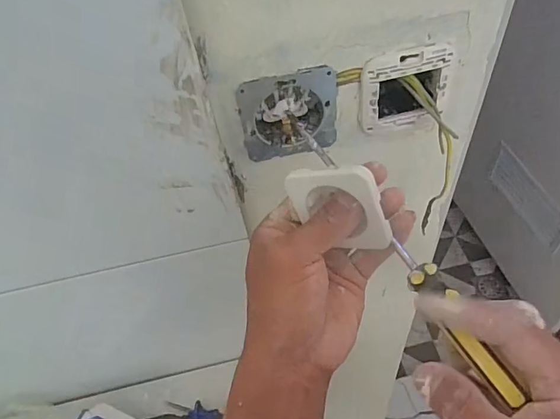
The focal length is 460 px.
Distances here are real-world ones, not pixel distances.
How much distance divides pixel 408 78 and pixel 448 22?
45mm

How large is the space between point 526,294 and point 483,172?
18.33 inches

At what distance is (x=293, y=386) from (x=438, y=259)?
159.3cm

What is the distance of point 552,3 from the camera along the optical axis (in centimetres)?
109.2

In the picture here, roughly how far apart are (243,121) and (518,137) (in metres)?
1.246

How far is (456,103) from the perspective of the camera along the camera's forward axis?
1.173ft

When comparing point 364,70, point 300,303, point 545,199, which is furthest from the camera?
point 545,199

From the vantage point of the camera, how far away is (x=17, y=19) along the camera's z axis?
1.043 meters

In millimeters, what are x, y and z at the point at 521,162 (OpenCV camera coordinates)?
(727, -141, 1338)

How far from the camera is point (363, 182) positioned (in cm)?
24.3

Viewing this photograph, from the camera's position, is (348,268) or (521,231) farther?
(521,231)

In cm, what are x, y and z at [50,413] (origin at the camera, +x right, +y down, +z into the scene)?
(-28.7, 25.6, 58.8)

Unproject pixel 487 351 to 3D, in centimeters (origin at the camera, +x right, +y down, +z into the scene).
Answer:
(10.5, 7.2, 22.7)

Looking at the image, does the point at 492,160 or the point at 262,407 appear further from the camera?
the point at 492,160

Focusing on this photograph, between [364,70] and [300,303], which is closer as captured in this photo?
[300,303]

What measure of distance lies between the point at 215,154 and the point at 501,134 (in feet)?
4.208

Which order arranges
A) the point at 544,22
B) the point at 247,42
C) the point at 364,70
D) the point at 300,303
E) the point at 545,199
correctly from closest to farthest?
the point at 300,303 → the point at 247,42 → the point at 364,70 → the point at 544,22 → the point at 545,199

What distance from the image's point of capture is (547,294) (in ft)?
4.722

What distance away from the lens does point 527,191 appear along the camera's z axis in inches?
53.23

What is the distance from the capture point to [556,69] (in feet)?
3.771

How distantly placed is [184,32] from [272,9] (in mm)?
57

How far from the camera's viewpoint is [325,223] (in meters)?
0.263

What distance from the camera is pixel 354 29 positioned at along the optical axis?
29.4cm
